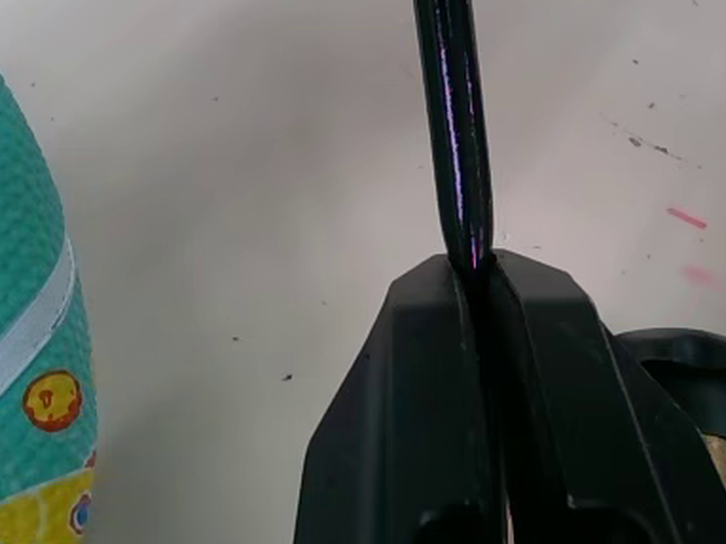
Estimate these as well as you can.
Would the thin black hose at x=444, y=69 be more than 200 mm from the camera in this shot? Format: JSON
Answer: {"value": false}
What's the z-distance of point x=76, y=508 from the camera? Give it in mm. Format: JSON
Answer: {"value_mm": 129}
Not the pixel distance, the real one: how far is point x=554, y=421 from the thin black hose at x=444, y=69? Give it in mm. Format: JSON
Answer: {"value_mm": 46}
Out of point x=554, y=421 and point x=673, y=145, which one is the farther away? Format: JSON
Answer: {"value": "point x=673, y=145"}
What's the camera's distance to point x=476, y=262? Give it in mm. Format: JSON
Answer: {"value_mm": 93}
how far is it point x=673, y=145 to point x=526, y=389
Give it in mm. Format: JSON
Answer: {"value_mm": 191}
Which of these is closer to the viewer: point x=469, y=179 or point x=44, y=235? Format: JSON
Answer: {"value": "point x=469, y=179"}
Depth reading at point x=526, y=389? Give it in mm. Format: JSON
Answer: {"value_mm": 68}
